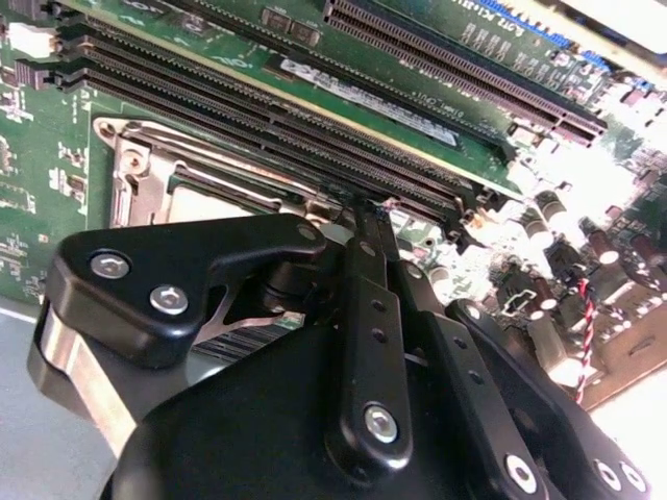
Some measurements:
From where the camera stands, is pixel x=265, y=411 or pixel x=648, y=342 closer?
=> Pixel x=265, y=411 is nearer the lens.
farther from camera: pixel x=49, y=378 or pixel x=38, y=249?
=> The more distant is pixel x=38, y=249.
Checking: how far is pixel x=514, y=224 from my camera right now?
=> The camera is 156 mm from pixel x=514, y=224.
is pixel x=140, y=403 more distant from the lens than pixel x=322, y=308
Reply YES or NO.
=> NO
